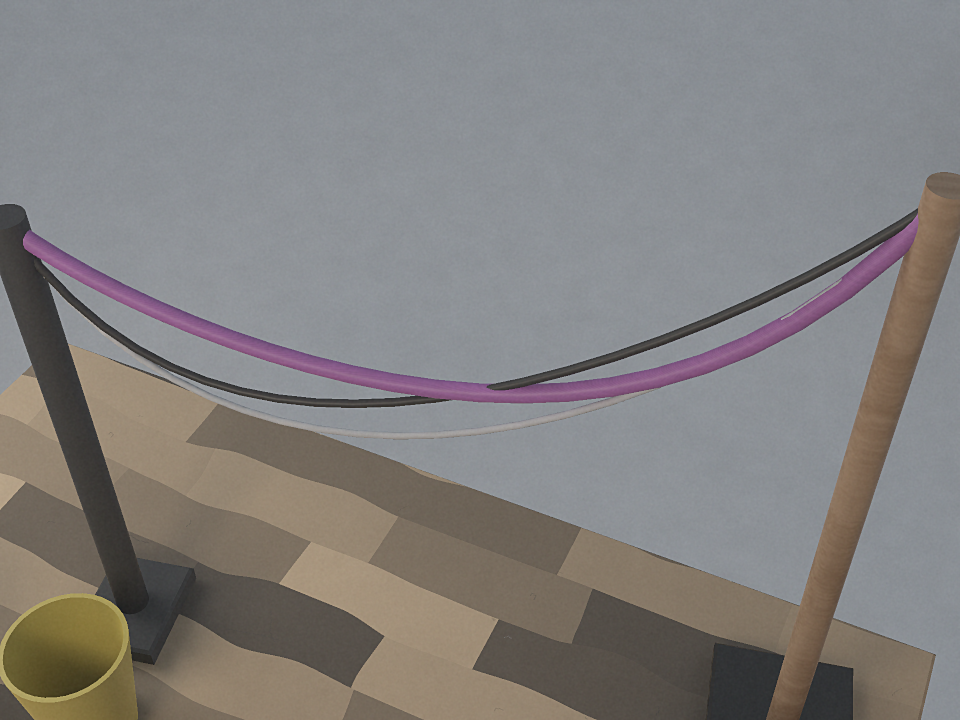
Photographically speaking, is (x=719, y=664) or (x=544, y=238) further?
(x=544, y=238)

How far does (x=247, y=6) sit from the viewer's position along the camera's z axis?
3.04m

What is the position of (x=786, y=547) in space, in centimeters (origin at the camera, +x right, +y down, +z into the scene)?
(45.3, 27.7, 180.9)

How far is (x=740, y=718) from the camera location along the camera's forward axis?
74.9 cm

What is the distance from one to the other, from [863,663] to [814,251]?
1.62m

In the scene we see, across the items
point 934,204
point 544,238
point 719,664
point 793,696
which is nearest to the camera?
point 934,204

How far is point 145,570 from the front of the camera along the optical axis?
833 mm

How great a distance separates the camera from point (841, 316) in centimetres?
218.2

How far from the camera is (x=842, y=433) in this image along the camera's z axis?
1.98 metres

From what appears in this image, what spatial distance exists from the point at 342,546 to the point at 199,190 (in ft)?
5.70

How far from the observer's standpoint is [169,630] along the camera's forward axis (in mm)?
810

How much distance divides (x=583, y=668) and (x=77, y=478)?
338 mm

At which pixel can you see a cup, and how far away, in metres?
(71,660), 0.760 metres

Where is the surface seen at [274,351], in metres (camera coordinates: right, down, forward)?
(-0.103, -0.004, 0.615)

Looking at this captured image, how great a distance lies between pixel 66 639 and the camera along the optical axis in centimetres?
75.0

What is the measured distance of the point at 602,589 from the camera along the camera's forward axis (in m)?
0.84

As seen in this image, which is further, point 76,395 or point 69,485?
point 69,485

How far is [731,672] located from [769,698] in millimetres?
28
